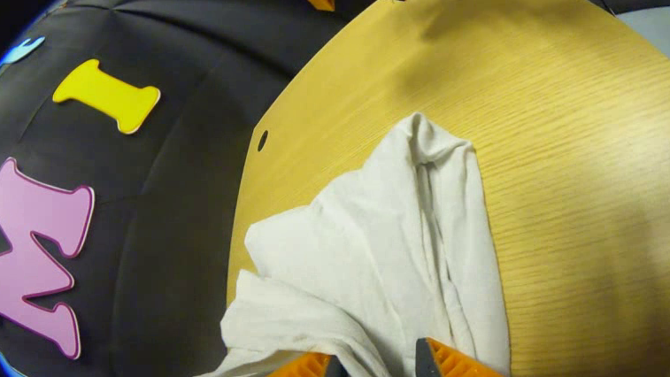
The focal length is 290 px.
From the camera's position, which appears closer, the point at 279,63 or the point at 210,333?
the point at 210,333

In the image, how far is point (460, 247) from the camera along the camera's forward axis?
0.130m

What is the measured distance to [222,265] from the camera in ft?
1.810

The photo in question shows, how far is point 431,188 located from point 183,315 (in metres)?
0.545

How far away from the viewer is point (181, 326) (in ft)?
1.452

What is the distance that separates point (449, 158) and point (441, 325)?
10.6 cm

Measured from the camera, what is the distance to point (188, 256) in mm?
500

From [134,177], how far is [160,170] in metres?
0.059

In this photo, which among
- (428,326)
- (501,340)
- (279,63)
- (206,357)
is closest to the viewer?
(501,340)

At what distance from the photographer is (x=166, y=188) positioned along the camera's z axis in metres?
0.495

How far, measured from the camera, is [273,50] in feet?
2.384

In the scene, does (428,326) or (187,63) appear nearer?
(428,326)

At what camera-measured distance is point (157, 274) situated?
43.9 cm

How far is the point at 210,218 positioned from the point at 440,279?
53.1cm

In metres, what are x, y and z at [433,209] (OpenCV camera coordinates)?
(0.055, 0.013, 0.151)

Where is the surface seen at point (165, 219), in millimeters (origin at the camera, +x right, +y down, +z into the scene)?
(-334, 57, 480)

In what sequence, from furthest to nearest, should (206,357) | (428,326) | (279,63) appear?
(279,63) → (206,357) → (428,326)

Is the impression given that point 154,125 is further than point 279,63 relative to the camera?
No

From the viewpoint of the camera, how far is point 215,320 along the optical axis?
1.655 feet

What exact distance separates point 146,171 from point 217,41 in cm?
41.4

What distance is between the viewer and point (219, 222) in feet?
1.863

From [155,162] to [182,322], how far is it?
14.09 inches

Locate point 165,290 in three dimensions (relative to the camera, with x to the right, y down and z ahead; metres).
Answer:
(-0.337, 0.205, 0.442)
